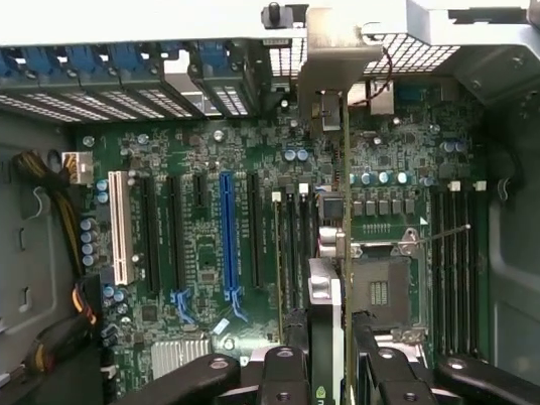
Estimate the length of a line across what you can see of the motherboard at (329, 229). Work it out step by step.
True size ≈ 31.5 cm
Edge pixels: (84, 258), (485, 212)
Size in the image = sqrt((485 - 84)^2 + (258 - 212)^2) = 404 px
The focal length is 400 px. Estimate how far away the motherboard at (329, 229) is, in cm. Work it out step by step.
Depth = focal length * true size / size in the image = 400 * 31.5 / 404 = 31.2 cm
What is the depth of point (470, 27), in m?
0.178
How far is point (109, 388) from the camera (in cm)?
30.7
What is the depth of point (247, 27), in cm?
16.0
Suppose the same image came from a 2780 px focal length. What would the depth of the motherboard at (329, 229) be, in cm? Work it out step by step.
Depth = focal length * true size / size in the image = 2780 * 31.5 / 404 = 216.8 cm
